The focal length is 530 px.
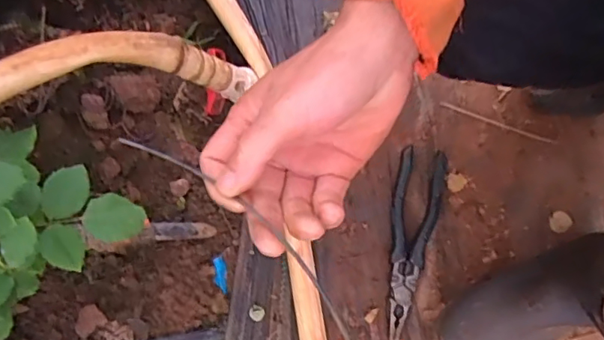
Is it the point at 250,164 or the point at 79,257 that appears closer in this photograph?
the point at 250,164

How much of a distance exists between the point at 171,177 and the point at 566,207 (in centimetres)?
47.2

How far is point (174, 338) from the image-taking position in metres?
0.544

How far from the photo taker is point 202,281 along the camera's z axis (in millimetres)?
563

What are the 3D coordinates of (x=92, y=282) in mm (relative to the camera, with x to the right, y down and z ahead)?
(-209, 113, 520)

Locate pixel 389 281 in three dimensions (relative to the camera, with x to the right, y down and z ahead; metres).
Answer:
(0.100, 0.129, 0.618)

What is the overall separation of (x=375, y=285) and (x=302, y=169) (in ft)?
1.135

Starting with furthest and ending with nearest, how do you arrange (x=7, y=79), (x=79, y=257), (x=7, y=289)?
(x=7, y=79) > (x=79, y=257) > (x=7, y=289)

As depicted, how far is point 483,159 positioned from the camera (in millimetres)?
662

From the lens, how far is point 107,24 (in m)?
0.611

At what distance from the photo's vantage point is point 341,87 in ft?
0.890

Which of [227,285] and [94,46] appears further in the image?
[227,285]

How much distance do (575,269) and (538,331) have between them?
76mm

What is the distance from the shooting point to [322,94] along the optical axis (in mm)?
269

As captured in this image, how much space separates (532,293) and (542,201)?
143 mm

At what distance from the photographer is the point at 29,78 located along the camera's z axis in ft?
1.306

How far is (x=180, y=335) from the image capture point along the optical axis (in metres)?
0.548

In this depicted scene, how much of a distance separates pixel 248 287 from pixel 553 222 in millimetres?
375

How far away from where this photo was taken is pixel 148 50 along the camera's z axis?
17.80 inches

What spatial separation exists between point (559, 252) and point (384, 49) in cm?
43.1

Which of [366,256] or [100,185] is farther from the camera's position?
[366,256]

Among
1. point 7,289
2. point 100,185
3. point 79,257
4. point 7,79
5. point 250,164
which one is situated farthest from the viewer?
point 100,185

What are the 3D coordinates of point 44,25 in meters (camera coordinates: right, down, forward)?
(-0.265, -0.149, 0.539)
